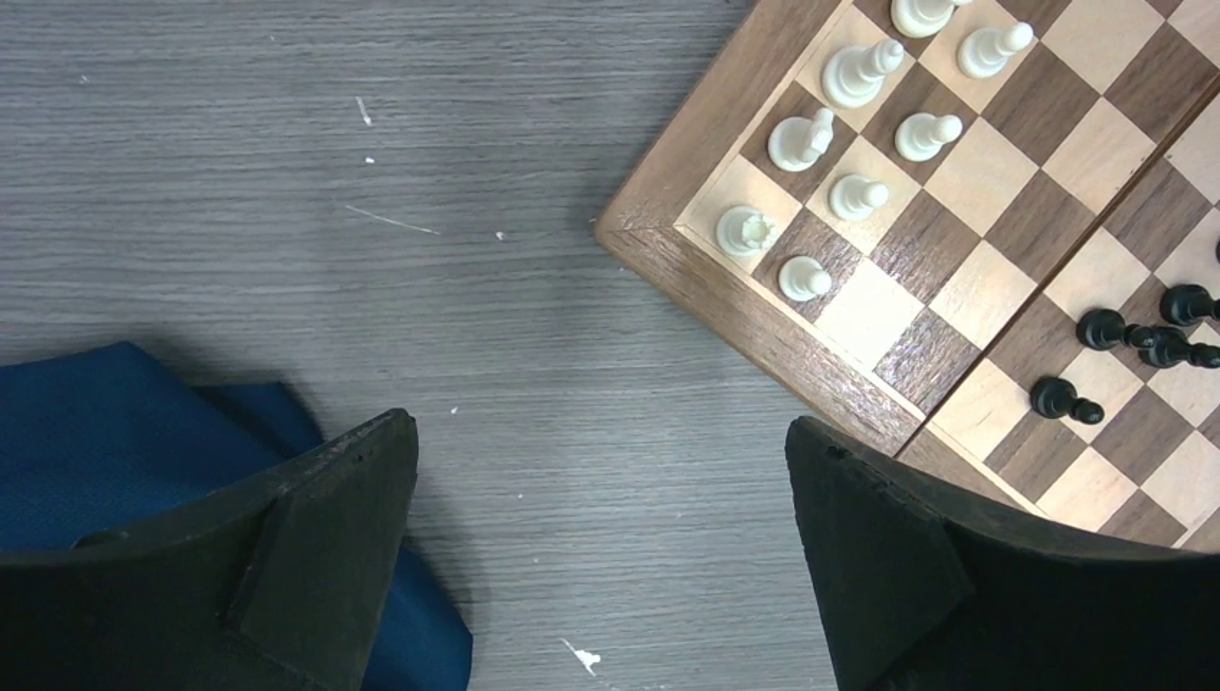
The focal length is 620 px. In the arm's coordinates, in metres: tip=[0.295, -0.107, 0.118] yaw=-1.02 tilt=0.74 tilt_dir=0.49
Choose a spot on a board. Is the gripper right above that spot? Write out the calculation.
Board: at (1073, 118)
Where the gripper would land: (590, 359)
Gap right in the image ≈ 0.169 m
Gap up in the image ≈ 0.088 m
Image right, in the arm's axes = (cos(yaw), sin(yaw)) = (cos(-1.02), sin(-1.02)) = (0.523, -0.852)
Image up, in the arm's axes = (-sin(yaw), cos(yaw)) = (0.852, 0.523)
Move = gap right * image right + gap up * image up = 0.169 * (0.523, -0.852) + 0.088 * (0.852, 0.523) = (0.163, -0.098) m
Goal = tip + move = (0.295, -0.107) + (0.163, -0.098) = (0.458, -0.205) m
Length of the move = sqrt(0.163^2 + (-0.098)^2) = 0.190 m
Lined up (within 0.02 m)? 0.190 >= 0.02, so no
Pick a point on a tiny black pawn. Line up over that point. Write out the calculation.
Tiny black pawn: at (1056, 402)
Where the gripper would land: (590, 359)
Gap right in the image ≈ 0.170 m
Gap up in the image ≈ -0.012 m
Image right, in the arm's axes = (cos(yaw), sin(yaw)) = (cos(-1.02), sin(-1.02)) = (0.523, -0.852)
Image up, in the arm's axes = (-sin(yaw), cos(yaw)) = (0.852, 0.523)
Move = gap right * image right + gap up * image up = 0.170 * (0.523, -0.852) + (-0.012) * (0.852, 0.523) = (0.079, -0.151) m
Goal = tip + move = (0.295, -0.107) + (0.079, -0.151) = (0.374, -0.258) m
Length of the move = sqrt(0.079^2 + (-0.151)^2) = 0.170 m
Lined up before the move (within 0.02 m)? 0.170 >= 0.02, so no
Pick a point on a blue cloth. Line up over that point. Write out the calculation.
Blue cloth: at (124, 442)
Where the gripper would land: (590, 359)
Gap right in the image ≈ -0.155 m
Gap up in the image ≈ -0.020 m
Image right, in the arm's axes = (cos(yaw), sin(yaw)) = (cos(-1.02), sin(-1.02)) = (0.523, -0.852)
Image up, in the arm's axes = (-sin(yaw), cos(yaw)) = (0.852, 0.523)
Move = gap right * image right + gap up * image up = -0.155 * (0.523, -0.852) + (-0.020) * (0.852, 0.523) = (-0.098, 0.122) m
Goal = tip + move = (0.295, -0.107) + (-0.098, 0.122) = (0.197, 0.015) m
Length of the move = sqrt((-0.098)^2 + 0.122^2) = 0.156 m
Lined up before the move (within 0.02 m)? 0.156 >= 0.02, so no
